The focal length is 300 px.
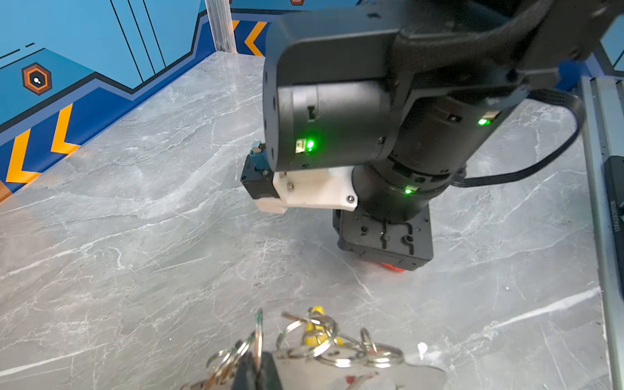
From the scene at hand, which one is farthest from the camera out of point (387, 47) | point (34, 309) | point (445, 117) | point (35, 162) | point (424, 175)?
point (35, 162)

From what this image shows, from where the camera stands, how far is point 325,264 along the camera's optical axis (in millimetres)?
327

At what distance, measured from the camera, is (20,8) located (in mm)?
381

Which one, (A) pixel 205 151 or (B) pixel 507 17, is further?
(A) pixel 205 151

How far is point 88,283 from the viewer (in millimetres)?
301

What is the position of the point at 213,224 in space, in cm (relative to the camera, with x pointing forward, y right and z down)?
(36.2, -12.6, 3.5)

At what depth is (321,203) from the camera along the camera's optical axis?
24.0 cm

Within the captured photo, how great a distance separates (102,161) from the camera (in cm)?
44.8

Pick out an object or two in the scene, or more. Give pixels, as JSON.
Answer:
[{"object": "yellow key", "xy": [316, 330]}, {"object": "silver keyring", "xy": [259, 330]}]

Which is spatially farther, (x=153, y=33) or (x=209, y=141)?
(x=153, y=33)

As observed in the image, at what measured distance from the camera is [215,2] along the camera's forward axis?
2.341ft

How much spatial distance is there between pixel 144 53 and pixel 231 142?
13.05 inches

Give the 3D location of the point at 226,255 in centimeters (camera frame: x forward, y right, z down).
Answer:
(33.1, -10.0, 6.5)

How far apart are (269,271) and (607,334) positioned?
0.287 meters

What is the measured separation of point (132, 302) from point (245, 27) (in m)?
0.691

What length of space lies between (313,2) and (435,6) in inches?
23.46

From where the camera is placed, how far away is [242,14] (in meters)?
0.740

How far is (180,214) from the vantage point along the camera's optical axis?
371 millimetres
